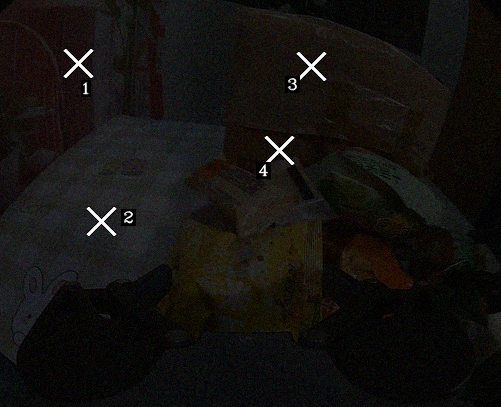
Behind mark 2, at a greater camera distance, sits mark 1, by 95 mm.
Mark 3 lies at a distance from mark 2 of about 286 mm.
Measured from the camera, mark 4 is 262 mm away.
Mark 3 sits 199 mm from the camera.
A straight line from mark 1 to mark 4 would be 480 mm long.
